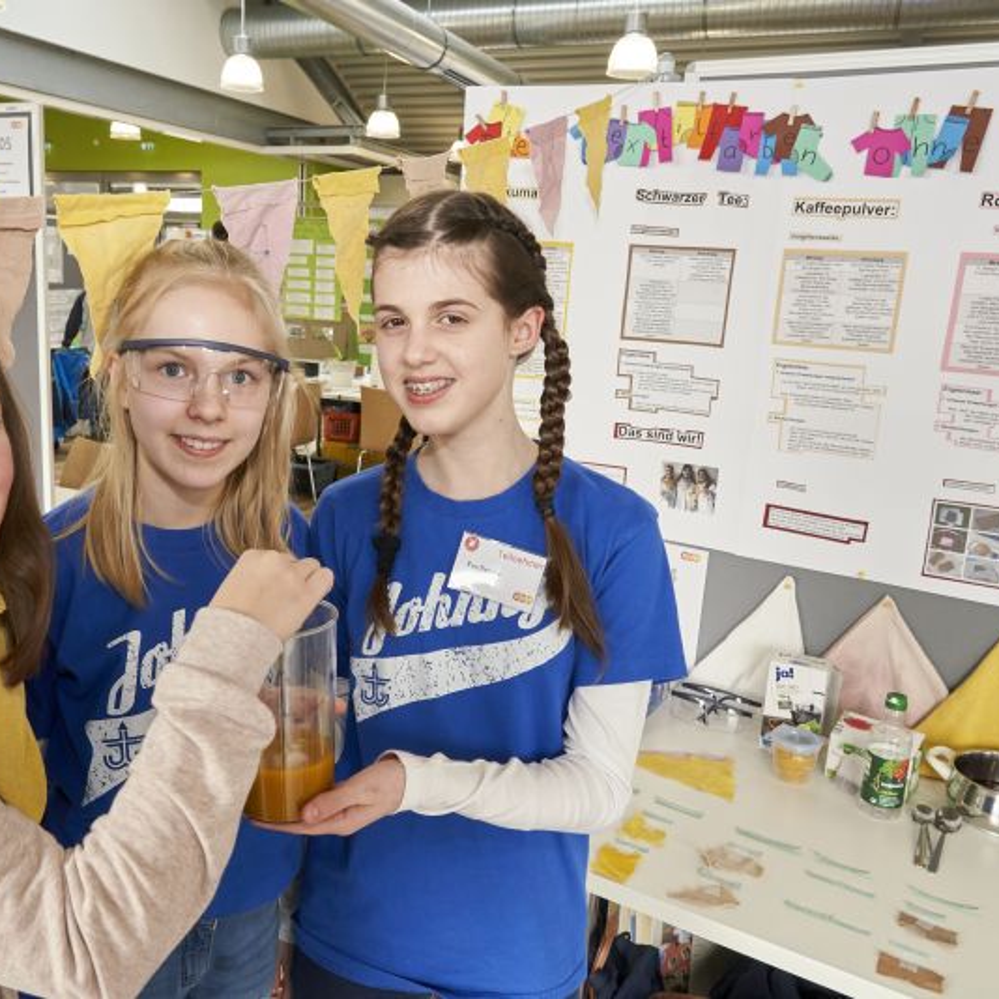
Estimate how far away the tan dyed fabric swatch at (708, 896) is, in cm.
151.4
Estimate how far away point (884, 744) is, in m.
1.756
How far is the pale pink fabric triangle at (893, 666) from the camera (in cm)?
200.2
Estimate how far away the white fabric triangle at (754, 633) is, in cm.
216.6
